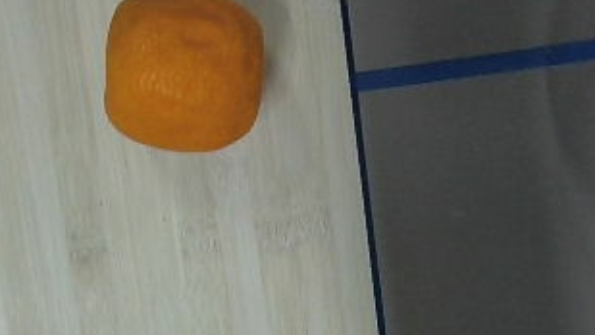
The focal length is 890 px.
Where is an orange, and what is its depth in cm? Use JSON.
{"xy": [183, 58], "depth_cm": 36.4}
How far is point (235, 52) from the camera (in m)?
0.373
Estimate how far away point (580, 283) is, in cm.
46.3
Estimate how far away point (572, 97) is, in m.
0.448
